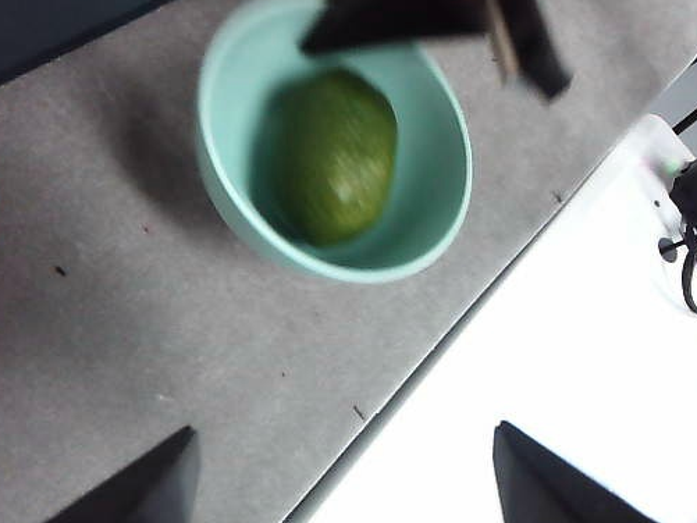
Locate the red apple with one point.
This image doesn't seem to have a red apple in it.
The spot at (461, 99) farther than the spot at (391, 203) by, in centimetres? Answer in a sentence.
In this image, the spot at (461, 99) is behind the spot at (391, 203) by roughly 11.9 cm.
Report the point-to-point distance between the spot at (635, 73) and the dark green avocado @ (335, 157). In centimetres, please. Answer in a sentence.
Taking depth into account, the spot at (635, 73) and the dark green avocado @ (335, 157) are 36.5 cm apart.
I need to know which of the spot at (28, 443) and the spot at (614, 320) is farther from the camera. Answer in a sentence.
Depth comparison of the spot at (28, 443) and the spot at (614, 320): the farther is the spot at (614, 320).
